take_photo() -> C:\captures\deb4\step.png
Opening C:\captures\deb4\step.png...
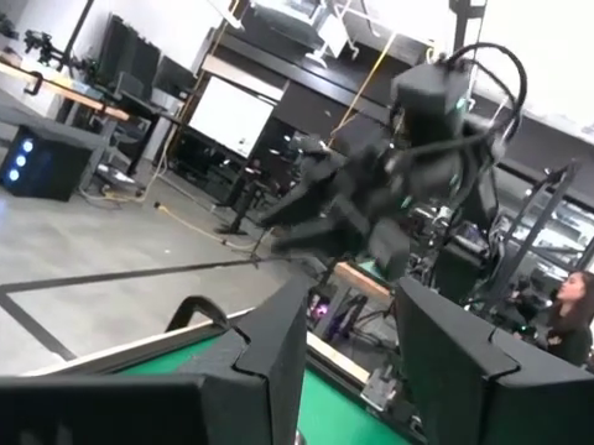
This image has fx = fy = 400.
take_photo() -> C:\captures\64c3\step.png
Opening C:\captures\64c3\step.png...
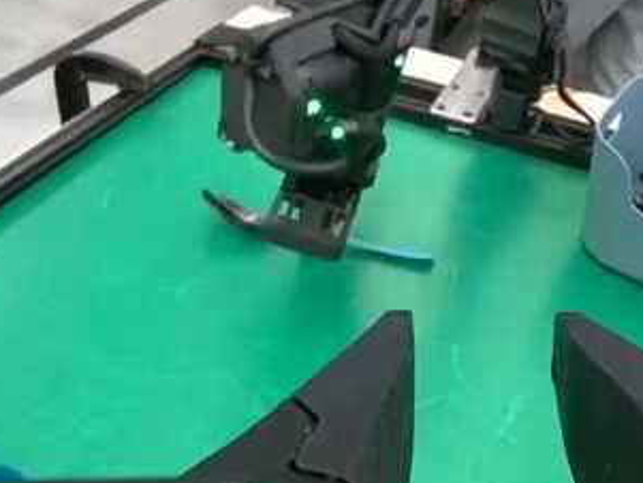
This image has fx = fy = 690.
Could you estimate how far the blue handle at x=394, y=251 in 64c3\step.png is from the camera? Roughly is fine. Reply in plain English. The distance between the lens and the blue handle at x=394, y=251 in 64c3\step.png is 0.6 metres.
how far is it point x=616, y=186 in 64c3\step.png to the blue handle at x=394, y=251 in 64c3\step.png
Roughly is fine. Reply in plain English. The distance separating point x=616, y=186 in 64c3\step.png and the blue handle at x=394, y=251 in 64c3\step.png is roughly 0.2 metres.
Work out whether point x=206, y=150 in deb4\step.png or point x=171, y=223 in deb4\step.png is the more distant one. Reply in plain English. Measured from the camera, the farther of point x=206, y=150 in deb4\step.png and point x=171, y=223 in deb4\step.png is point x=206, y=150 in deb4\step.png.
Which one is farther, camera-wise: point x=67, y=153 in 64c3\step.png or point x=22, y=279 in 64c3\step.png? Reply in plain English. For point x=67, y=153 in 64c3\step.png versus point x=22, y=279 in 64c3\step.png, the deeper object is point x=67, y=153 in 64c3\step.png.
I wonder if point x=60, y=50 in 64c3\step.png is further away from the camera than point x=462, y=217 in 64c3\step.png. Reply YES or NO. YES
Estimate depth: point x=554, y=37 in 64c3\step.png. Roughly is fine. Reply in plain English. The distance between the lens and point x=554, y=37 in 64c3\step.png is 0.6 metres.
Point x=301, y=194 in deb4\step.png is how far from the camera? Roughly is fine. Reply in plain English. From where the picture was taken, point x=301, y=194 in deb4\step.png is about 0.4 metres away.
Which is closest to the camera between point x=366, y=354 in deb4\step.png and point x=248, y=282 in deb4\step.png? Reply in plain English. Of the two, point x=366, y=354 in deb4\step.png and point x=248, y=282 in deb4\step.png, the one nearest the camera is point x=366, y=354 in deb4\step.png.
